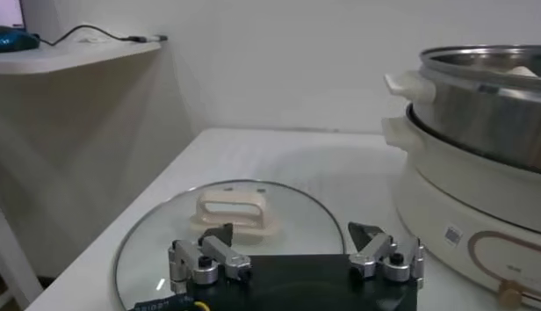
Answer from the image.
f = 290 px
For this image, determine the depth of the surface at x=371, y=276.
15.4 cm

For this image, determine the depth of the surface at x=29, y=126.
87.0 cm

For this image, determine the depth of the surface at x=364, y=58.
64.4 cm

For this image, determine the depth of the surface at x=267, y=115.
73.7 cm

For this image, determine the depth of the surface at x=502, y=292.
27.5 cm

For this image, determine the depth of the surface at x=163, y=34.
69.8 cm

